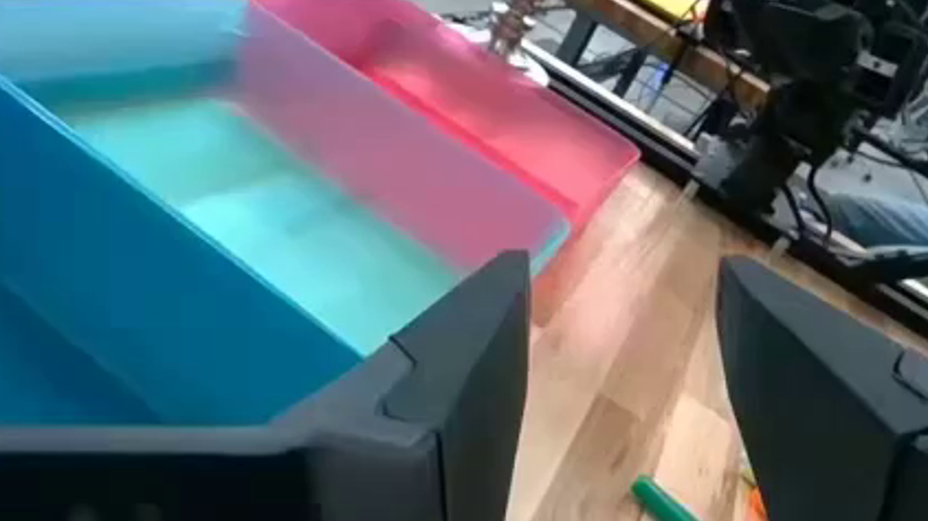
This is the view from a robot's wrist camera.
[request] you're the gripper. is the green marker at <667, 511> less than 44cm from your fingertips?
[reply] Yes.
